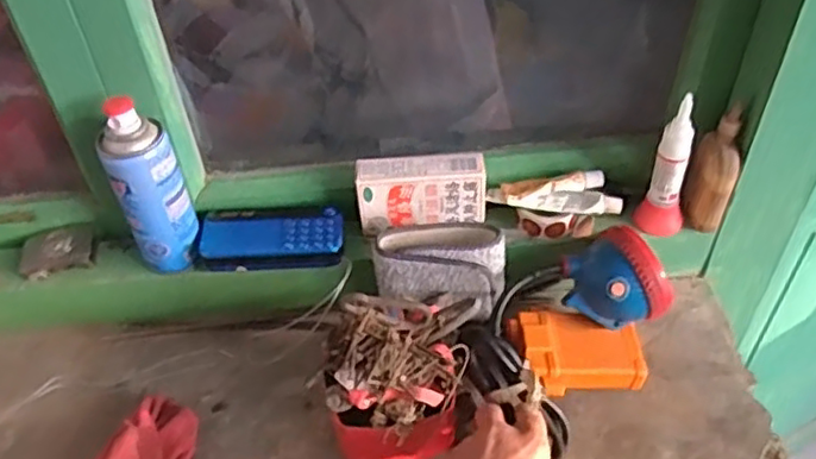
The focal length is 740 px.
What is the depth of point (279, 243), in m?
0.62
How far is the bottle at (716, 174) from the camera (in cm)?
60.4
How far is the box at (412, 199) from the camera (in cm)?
63.5
